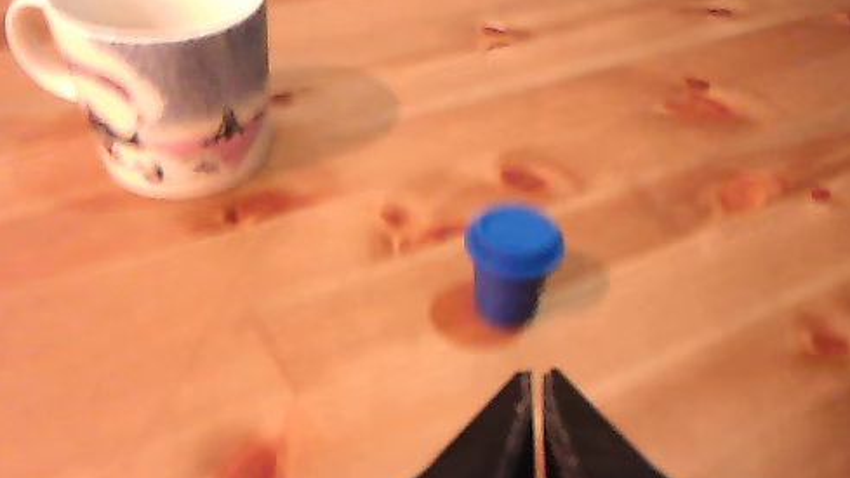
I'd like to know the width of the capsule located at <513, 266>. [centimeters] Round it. 3
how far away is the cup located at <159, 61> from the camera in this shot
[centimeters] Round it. 29
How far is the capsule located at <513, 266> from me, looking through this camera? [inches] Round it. 11
